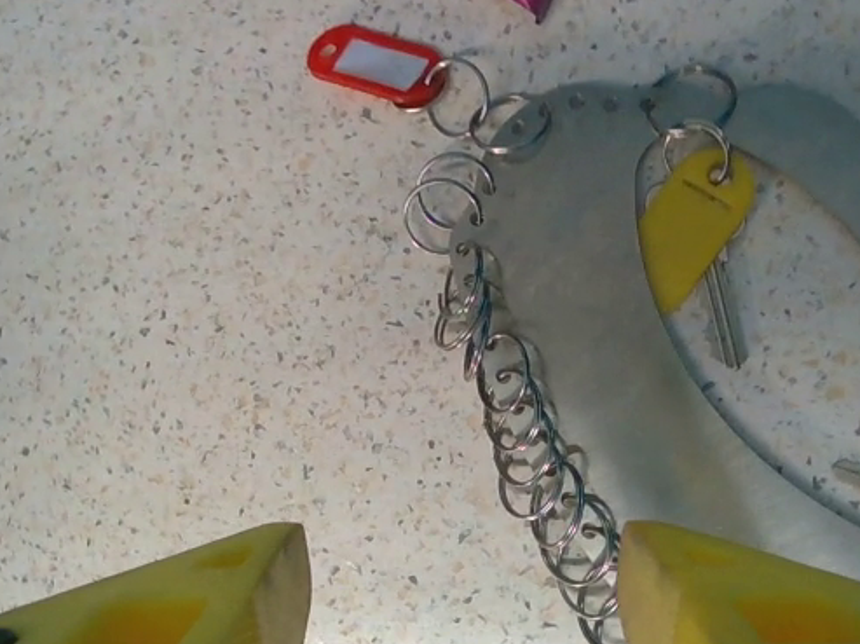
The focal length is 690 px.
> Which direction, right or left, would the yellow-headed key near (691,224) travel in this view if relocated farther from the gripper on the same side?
right
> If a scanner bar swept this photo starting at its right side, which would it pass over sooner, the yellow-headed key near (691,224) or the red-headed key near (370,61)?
the yellow-headed key
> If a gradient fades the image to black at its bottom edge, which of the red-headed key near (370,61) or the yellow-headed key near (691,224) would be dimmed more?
the yellow-headed key
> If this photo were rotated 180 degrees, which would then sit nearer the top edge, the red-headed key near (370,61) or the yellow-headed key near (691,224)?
the yellow-headed key
